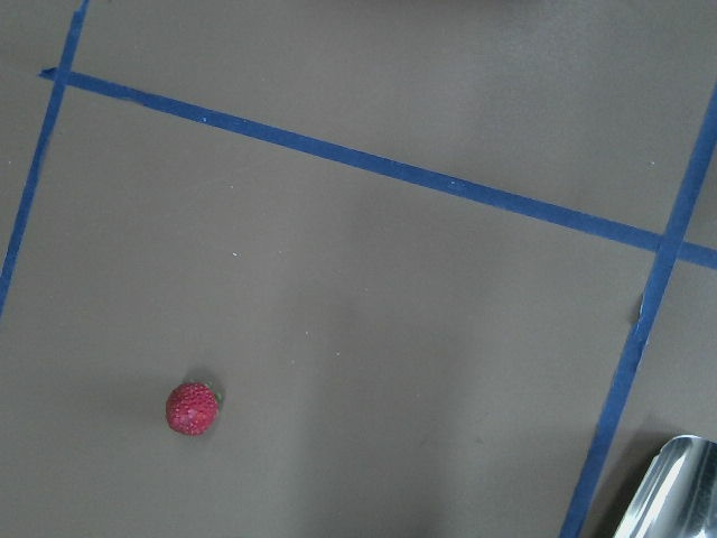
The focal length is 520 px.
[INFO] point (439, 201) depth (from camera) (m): 0.304
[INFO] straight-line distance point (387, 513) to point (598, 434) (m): 0.130
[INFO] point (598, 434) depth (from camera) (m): 0.287
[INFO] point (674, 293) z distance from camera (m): 0.280
